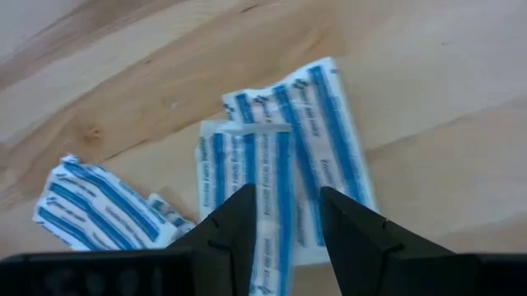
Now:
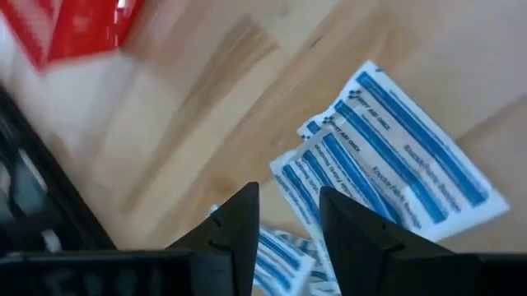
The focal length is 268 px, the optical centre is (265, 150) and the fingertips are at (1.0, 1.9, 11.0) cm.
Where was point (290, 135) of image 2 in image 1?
[189, 99]
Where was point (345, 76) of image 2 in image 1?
[268, 59]
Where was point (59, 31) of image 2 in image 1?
out of view
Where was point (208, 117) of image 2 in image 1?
[98, 42]
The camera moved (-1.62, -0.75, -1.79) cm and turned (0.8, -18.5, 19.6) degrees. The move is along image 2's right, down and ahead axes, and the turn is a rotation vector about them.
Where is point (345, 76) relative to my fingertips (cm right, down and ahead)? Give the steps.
In image 1: (268, 59)
Lens distortion: small
With the camera's turn undone = (268, 59) rotated by (-0.8, 18.5, -19.6) degrees = (324, 49)
Shift in y = 49 − 76 = -27 px
Pixels from centre = 49 − 150 = -101 px
Depth = (focal length × move down − pixels from centre × move ahead) / shift = (268 × (-0.75) − (-101) × (-1.79)) / (-27) = (-201 − 180.79) / (-27) = -381.79 / (-27) = 14.1 cm
Right of the camera = (x − centre x) × depth / focal length = (345 − 265) × 14.1 / 268 = 4.2 cm
Down from the camera = (y − centre y) × depth / focal length = (76 − 150) × 14.1 / 268 = -3.9 cm
From the fingertips = (right, down, depth) − fingertips = (4.2, -3.9, 14.1) − (1.0, 1.9, 11.0) = (3.2, -5.8, 3.1) cm
Between the fingers? no
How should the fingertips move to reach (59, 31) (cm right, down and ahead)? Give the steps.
In image 1: out of view, so can't triangulate
Depth by eye ≈ 16.5 cm
Right of the camera ≈ -12.9 cm
Down from the camera ≈ -7.4 cm
From the fingertips = (right, down, depth) − fingertips = (-12.9, -7.4, 16.5) − (1.0, 1.9, 11.0) = (-13.9, -9.3, 5.5) cm
Between the fingers? no
